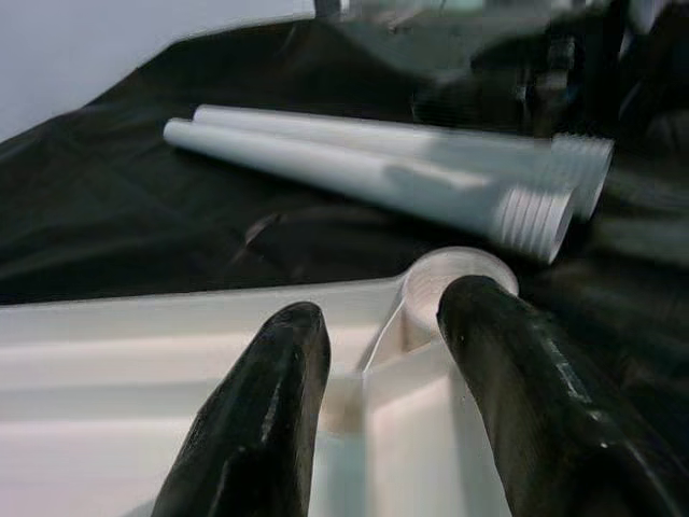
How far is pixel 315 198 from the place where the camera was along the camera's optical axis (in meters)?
0.343

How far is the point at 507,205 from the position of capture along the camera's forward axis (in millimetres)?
258

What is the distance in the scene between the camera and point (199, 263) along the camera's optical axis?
0.298m

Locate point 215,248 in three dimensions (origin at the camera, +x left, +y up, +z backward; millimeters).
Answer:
(93, 7, -306)

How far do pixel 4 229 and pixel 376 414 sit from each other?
34.0cm

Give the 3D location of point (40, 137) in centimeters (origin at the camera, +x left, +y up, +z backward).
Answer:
(32.7, 12.9, -46.0)

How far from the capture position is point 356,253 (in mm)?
292

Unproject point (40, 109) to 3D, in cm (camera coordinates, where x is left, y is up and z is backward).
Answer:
(35.6, 17.2, -50.1)

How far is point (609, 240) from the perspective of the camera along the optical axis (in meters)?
0.269

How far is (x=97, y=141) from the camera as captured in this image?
45.1 centimetres

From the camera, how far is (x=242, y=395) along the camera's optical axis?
65 mm

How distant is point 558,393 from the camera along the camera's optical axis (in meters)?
0.061

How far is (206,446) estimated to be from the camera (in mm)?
60

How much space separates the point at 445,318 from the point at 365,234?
205mm

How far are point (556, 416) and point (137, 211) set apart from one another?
1.167ft

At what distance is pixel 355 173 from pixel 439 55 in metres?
0.213

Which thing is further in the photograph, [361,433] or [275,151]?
[275,151]

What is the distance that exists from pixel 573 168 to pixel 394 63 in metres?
0.262

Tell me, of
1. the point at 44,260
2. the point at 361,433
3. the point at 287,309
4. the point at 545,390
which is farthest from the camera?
the point at 44,260

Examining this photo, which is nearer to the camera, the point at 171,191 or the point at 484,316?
the point at 484,316

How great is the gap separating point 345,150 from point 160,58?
0.362 meters

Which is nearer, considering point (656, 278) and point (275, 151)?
point (656, 278)

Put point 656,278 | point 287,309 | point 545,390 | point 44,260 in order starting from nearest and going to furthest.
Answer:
point 545,390
point 287,309
point 656,278
point 44,260
